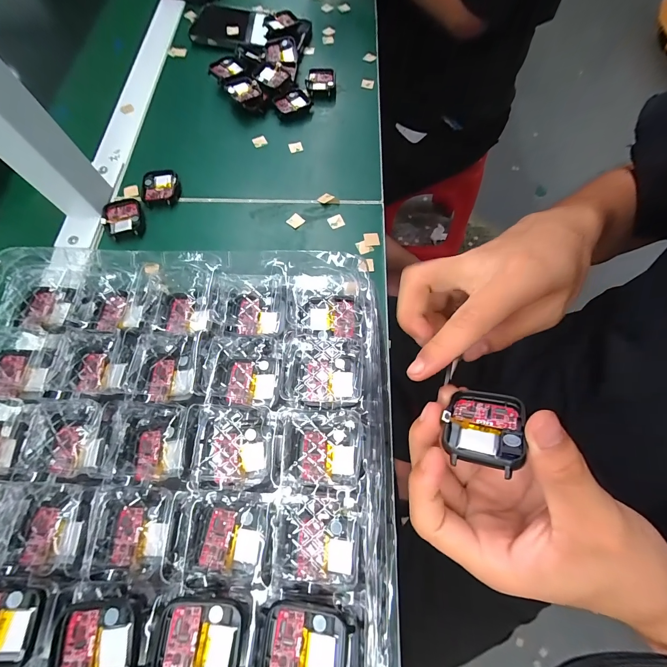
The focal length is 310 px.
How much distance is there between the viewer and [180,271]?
9.15 inches

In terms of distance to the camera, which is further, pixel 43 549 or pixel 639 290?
pixel 639 290

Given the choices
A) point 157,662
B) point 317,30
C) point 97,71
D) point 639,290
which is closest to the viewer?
point 157,662

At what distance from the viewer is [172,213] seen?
1.107 feet

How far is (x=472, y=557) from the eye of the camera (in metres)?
0.154

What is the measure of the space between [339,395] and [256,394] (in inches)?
2.33

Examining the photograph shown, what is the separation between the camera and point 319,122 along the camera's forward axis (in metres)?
0.404

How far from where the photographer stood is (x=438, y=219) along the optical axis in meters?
1.305

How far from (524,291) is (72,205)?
16.40 inches

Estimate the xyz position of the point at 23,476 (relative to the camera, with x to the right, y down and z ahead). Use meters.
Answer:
(-0.193, 0.089, 0.194)

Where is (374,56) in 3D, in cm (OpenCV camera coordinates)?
(5.8, -39.0, 43.9)

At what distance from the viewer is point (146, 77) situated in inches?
16.33

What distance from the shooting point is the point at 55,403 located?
8.14 inches

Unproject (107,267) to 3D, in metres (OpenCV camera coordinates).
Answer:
(-0.171, -0.050, 0.237)

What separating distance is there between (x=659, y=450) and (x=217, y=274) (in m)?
0.421

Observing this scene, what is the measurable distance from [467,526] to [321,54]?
1.863 ft

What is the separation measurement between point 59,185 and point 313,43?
390mm

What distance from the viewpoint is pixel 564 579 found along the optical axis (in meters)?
0.147

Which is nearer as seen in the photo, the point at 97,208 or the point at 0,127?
the point at 0,127

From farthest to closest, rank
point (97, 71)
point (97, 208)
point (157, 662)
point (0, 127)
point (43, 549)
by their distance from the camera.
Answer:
point (97, 71)
point (97, 208)
point (0, 127)
point (43, 549)
point (157, 662)

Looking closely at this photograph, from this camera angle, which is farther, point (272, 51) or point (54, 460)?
point (272, 51)

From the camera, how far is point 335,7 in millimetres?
492

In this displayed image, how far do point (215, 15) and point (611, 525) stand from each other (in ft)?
2.285
